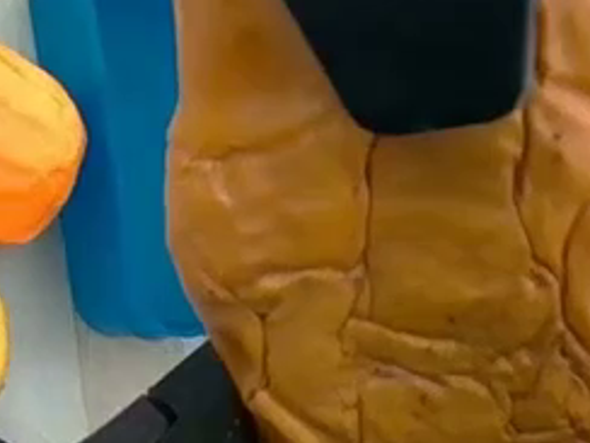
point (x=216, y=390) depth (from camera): 7.6 centimeters
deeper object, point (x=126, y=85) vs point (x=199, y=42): point (x=126, y=85)
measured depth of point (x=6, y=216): 26.6 centimeters
